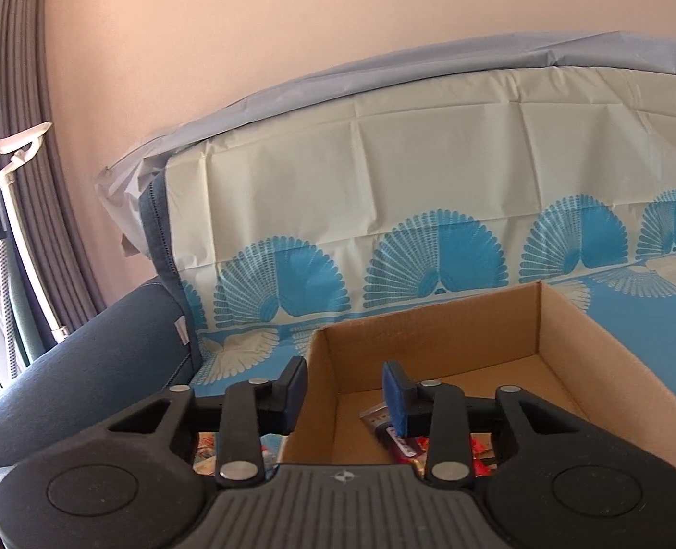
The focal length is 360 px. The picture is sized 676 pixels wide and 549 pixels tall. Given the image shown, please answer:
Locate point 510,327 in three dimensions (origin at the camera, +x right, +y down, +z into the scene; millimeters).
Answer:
(207, 63, 393)

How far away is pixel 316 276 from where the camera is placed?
657 mm

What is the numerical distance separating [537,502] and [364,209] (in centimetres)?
60.9

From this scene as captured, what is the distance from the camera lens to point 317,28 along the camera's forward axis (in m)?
0.702

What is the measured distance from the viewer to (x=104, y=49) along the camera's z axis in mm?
725

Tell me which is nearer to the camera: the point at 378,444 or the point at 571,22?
the point at 378,444

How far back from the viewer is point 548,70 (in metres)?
0.560

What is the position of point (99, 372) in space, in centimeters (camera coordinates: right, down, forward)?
(-34.2, 13.8, 41.7)

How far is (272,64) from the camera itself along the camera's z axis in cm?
73.7

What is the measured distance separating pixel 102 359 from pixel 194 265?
276 mm

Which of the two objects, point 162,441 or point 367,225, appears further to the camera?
point 367,225

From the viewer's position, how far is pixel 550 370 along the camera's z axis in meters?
0.365

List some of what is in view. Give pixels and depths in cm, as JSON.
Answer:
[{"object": "plain peach-painted wall", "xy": [301, 32], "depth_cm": 70.7}, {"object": "box", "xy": [589, 373], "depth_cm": 27.5}]

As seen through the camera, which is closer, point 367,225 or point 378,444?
point 378,444

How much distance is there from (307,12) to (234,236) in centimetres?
57.1

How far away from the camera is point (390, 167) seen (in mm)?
618

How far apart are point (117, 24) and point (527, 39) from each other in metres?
1.095

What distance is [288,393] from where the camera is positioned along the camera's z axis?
0.327 feet
